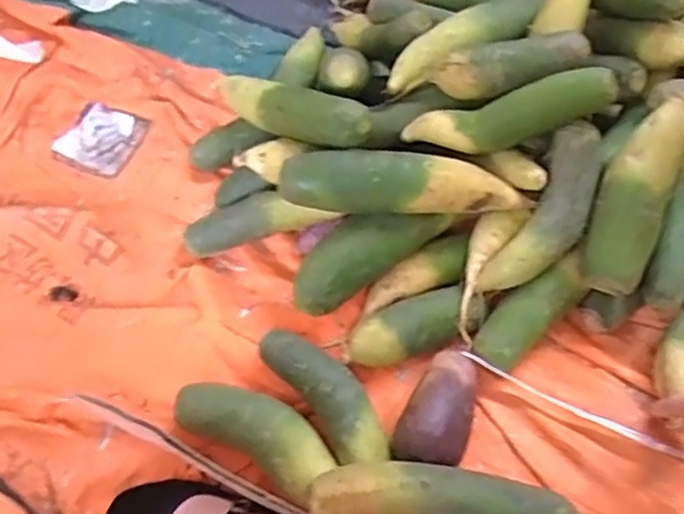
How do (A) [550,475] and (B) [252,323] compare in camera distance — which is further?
(B) [252,323]

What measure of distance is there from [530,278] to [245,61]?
0.55m

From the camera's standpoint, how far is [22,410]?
0.73m

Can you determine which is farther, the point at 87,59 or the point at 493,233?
the point at 87,59

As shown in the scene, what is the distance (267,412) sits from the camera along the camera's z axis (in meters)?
0.66

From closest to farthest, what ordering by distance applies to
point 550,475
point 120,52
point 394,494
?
point 394,494 → point 550,475 → point 120,52

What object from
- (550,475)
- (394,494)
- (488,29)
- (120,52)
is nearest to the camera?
(394,494)

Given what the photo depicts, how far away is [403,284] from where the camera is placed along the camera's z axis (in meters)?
0.76

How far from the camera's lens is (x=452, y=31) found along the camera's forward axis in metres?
0.77

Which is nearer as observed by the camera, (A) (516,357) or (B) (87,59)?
(A) (516,357)

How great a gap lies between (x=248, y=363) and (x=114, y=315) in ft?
0.61

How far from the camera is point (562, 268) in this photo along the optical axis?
721 millimetres

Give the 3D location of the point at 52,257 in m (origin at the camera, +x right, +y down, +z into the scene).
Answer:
(-0.372, 0.001, 0.858)

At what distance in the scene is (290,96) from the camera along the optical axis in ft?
2.47

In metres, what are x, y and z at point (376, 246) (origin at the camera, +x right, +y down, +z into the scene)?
(0.038, -0.011, 0.719)

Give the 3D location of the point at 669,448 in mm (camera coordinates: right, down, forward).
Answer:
(322, 189, 655)

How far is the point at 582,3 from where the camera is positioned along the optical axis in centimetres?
76.0

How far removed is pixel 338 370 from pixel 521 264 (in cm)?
22.4

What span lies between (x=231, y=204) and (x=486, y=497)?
46.3 cm

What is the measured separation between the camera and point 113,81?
102.4 centimetres

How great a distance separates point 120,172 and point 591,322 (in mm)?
641

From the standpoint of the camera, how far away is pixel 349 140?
2.335 feet

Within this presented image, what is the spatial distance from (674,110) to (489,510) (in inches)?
16.51
